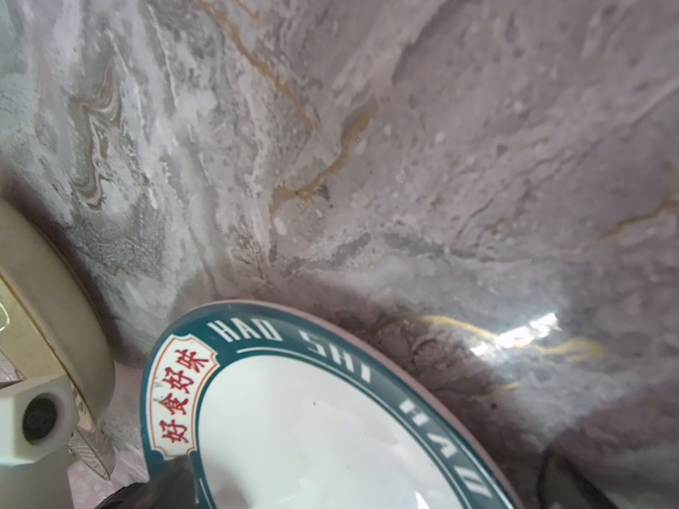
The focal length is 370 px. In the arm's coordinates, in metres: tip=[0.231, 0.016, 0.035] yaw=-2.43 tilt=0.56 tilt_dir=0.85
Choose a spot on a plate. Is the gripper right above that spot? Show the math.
Plate: at (369, 503)
Going straight down, the gripper lands at: (390, 425)
Offset right in the picture ~ -0.005 m
Offset up in the picture ~ -0.042 m
Picture right, in the arm's axes = (cos(yaw), sin(yaw)) = (cos(-2.43), sin(-2.43)) = (-0.757, -0.653)
Picture up, in the arm's axes = (-sin(yaw), cos(yaw)) = (0.653, -0.757)
Move = offset right * picture right + offset up * picture up = -0.005 * (-0.757, -0.653) + (-0.042) * (0.653, -0.757) = (-0.024, 0.035) m
New position = tip + move = (0.231, 0.016) + (-0.024, 0.035) = (0.207, 0.051) m
Distance to move = sqrt((-0.024)**2 + 0.035**2) = 0.042 m
Lined up (within 0.02 m)? 0.042 >= 0.02, so no
